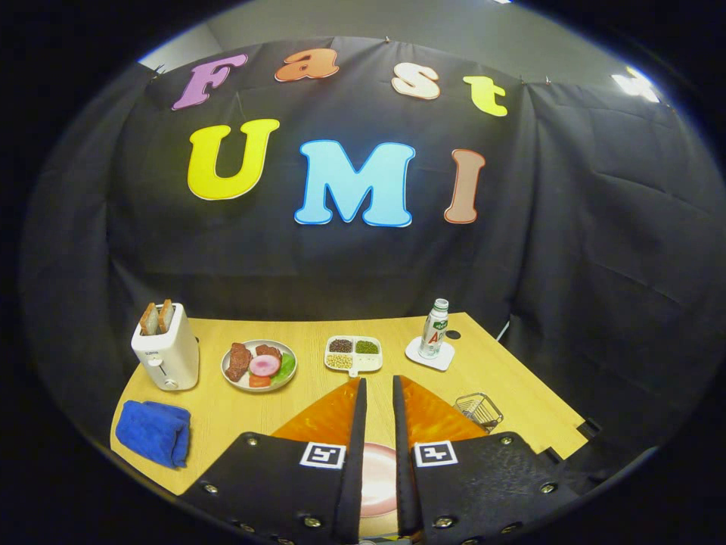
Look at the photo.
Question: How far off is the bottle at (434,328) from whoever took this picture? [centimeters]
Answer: 63.6 centimeters

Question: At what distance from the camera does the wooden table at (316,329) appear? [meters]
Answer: 0.789 meters

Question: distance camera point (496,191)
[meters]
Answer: 0.785 meters

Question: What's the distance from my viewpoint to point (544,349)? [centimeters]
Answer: 79.1 centimeters

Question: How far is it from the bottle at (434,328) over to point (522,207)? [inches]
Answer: 26.9 inches

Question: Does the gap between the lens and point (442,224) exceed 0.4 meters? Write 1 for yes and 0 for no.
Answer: 1

